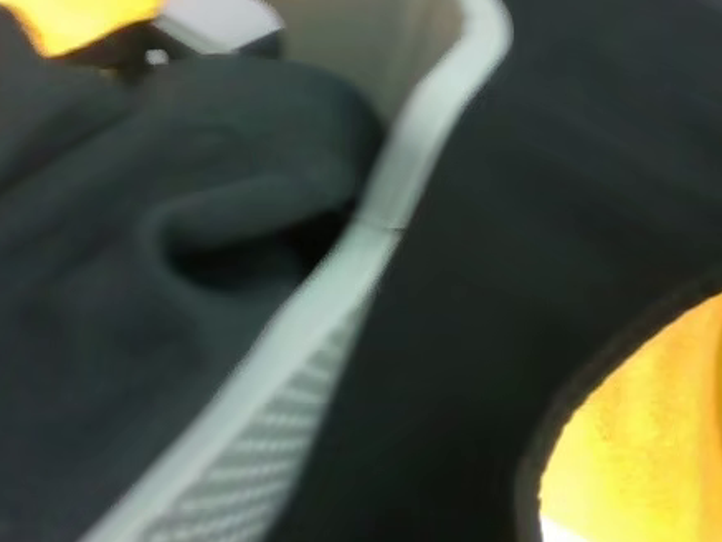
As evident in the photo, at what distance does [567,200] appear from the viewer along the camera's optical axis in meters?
0.586

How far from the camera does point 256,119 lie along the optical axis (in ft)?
0.708

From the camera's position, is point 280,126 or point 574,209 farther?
point 574,209

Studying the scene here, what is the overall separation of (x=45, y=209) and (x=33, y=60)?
0.097ft

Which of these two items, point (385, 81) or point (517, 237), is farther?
point (517, 237)

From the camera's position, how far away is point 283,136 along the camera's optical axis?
0.217m

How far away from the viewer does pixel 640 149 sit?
0.648 m

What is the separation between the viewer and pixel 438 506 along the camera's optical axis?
1.334 ft

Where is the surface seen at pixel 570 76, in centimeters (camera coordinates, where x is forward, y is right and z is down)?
(69.3, 14.3, -13.3)

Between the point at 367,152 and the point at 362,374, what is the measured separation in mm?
218

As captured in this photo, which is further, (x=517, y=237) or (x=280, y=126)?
(x=517, y=237)

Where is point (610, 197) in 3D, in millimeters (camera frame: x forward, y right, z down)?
(599, 147, -44)

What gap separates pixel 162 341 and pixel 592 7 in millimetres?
688

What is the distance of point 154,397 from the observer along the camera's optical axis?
162mm

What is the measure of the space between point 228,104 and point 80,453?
90 millimetres

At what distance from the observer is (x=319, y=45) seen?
29.6 centimetres

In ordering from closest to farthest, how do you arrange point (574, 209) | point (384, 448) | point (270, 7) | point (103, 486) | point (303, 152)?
point (103, 486)
point (303, 152)
point (270, 7)
point (384, 448)
point (574, 209)

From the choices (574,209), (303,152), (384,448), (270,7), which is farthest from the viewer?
(574,209)

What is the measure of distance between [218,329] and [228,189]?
0.033 m

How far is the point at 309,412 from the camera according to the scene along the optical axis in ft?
0.976

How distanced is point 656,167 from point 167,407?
53.0cm

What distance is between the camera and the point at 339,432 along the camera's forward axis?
413mm

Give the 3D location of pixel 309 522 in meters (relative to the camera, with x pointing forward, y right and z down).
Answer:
(0.378, -0.019, 0.095)
